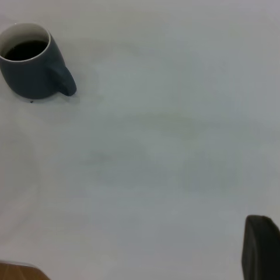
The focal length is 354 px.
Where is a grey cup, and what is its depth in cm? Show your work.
Position in the image: (32, 67)
Edges: (4, 78), (59, 52)
Size in the image = √((59 - 4)² + (78 - 52)²) = 61 px
Physical size ≈ 9.6 cm
Distance from the camera = focal length × physical size / size in the image = 354 × 9.6 / 61 = 55.7 cm
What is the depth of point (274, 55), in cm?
63.0
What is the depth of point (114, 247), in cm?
46.3
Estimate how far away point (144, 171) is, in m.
0.516
